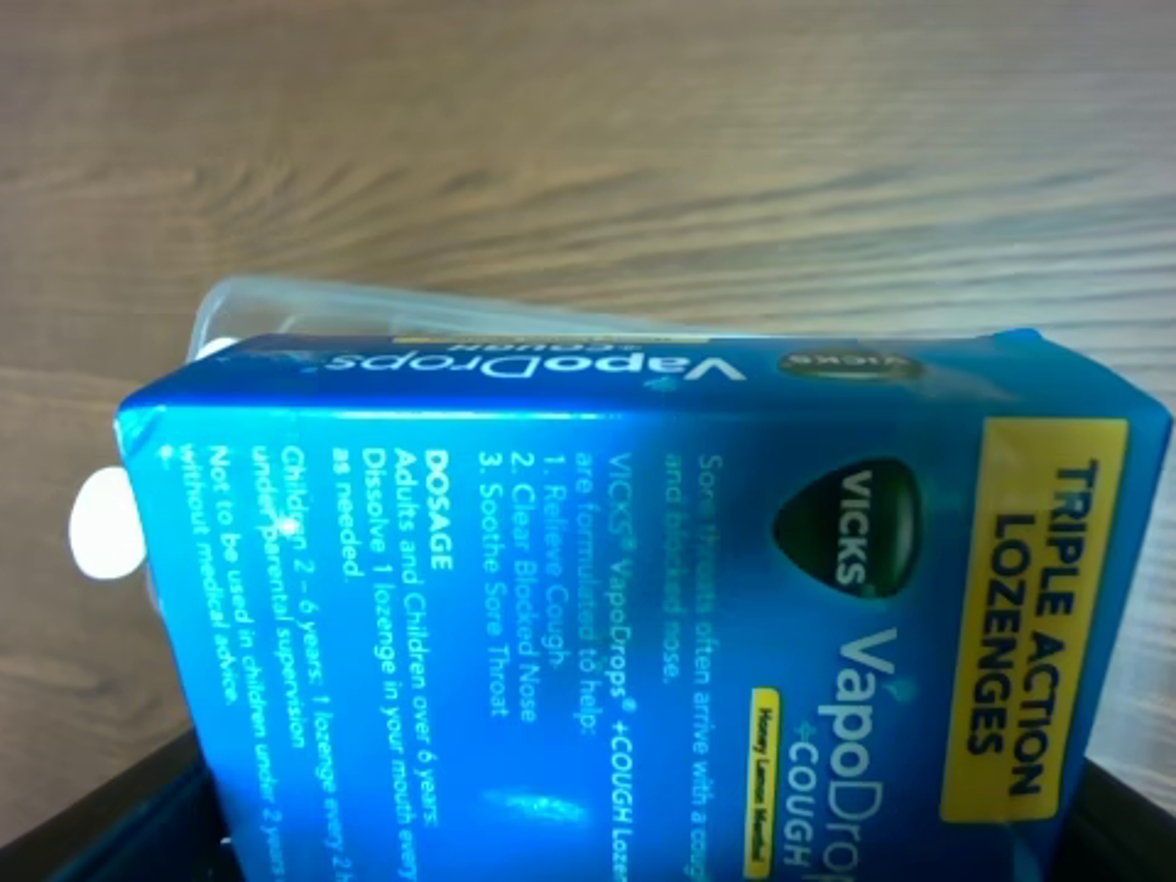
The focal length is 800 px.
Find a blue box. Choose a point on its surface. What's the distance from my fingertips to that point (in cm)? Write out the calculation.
Where the fingertips would meet: at (613, 729), depth ≈ 9.5 cm
Blue box: at (640, 608), depth ≈ 6.0 cm
Ahead = object depth − fingertip depth = 6.0 − 9.5 = -3.5 cm
Right of the fingertips ≈ 0.2 cm
Down from the fingertips ≈ -2.2 cm
Straight-line distance = √(ahead² + right² + down²) = √((-3.5)² + 0.2² + (-2.2)²) = 4.1 cm
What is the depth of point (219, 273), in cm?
42.5
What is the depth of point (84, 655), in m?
0.436
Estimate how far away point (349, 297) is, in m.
0.395
